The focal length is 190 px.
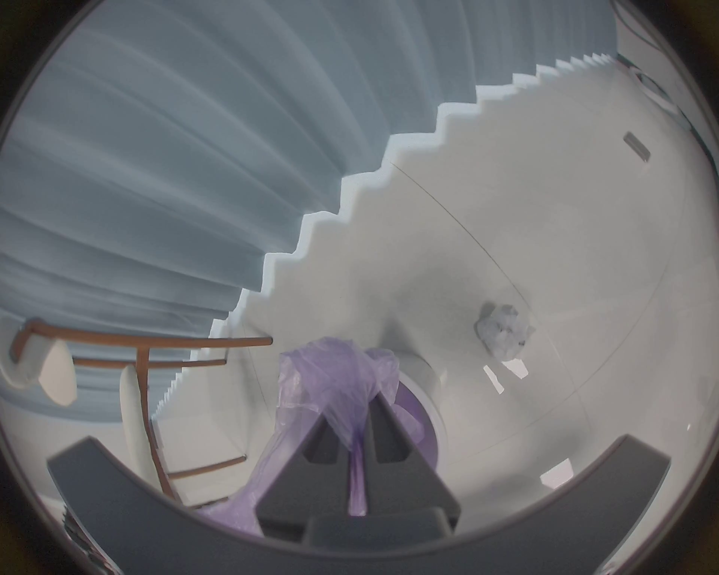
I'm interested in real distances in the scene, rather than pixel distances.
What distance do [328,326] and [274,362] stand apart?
25.5 cm

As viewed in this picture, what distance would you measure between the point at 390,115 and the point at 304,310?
637 millimetres

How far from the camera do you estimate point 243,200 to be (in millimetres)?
430

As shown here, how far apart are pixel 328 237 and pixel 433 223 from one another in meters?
0.313

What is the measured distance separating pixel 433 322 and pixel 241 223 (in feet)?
1.726

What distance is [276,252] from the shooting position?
64.2 centimetres

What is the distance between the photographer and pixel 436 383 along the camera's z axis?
0.374 meters

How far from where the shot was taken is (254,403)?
607mm

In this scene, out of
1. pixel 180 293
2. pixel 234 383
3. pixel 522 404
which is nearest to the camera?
pixel 522 404

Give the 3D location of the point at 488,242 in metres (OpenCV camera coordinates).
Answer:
(0.296, -0.106, 0.382)

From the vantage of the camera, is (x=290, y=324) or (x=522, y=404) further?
(x=290, y=324)

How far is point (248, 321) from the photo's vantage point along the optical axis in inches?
27.38

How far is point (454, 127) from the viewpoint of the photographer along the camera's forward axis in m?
0.459

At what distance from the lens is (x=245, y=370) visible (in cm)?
65.7

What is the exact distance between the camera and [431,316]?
41.2 centimetres

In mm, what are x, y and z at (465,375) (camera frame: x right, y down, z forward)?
(225, 181, 355)

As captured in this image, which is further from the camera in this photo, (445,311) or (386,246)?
(386,246)

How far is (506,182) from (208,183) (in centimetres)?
71.9

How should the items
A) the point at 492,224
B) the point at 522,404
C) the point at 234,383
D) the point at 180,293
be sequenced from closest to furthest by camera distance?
the point at 522,404 < the point at 492,224 < the point at 180,293 < the point at 234,383

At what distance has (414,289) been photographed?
44.1 centimetres

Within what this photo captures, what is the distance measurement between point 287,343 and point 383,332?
1.054ft

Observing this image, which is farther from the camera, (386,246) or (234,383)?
(234,383)

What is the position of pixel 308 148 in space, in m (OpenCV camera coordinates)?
(-0.128, -0.358, 0.417)
